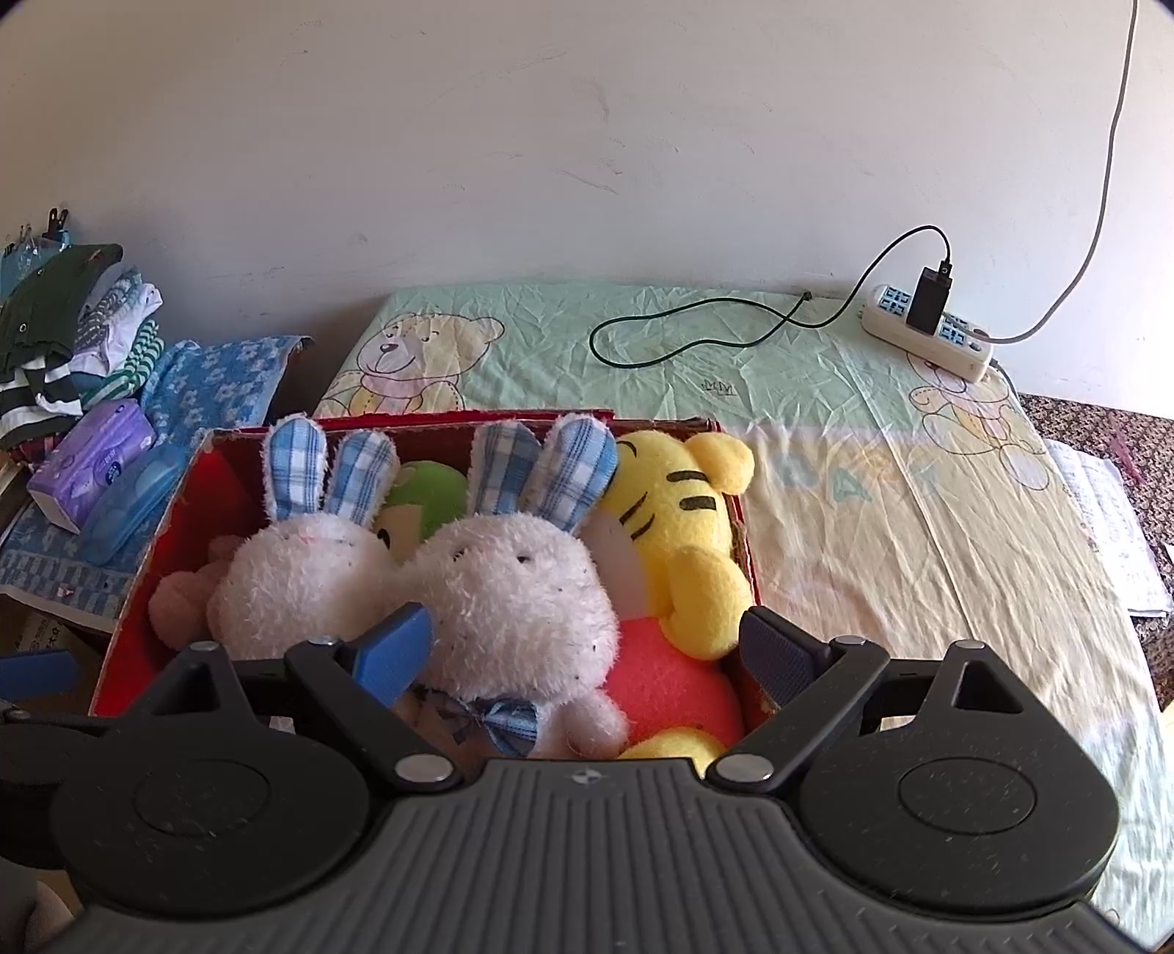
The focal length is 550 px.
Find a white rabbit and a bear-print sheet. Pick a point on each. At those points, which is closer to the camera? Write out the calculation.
White rabbit: at (523, 617), depth ~ 16.2 cm
Bear-print sheet: at (910, 514), depth ~ 39.0 cm
Comparison: 16.2 < 39.0
Answer: white rabbit
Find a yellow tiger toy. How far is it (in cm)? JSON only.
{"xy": [666, 488], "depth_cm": 21.3}
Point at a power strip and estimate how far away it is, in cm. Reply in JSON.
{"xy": [952, 349], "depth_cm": 50.8}
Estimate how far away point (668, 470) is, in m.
0.219
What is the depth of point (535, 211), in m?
0.571
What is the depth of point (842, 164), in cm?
50.0
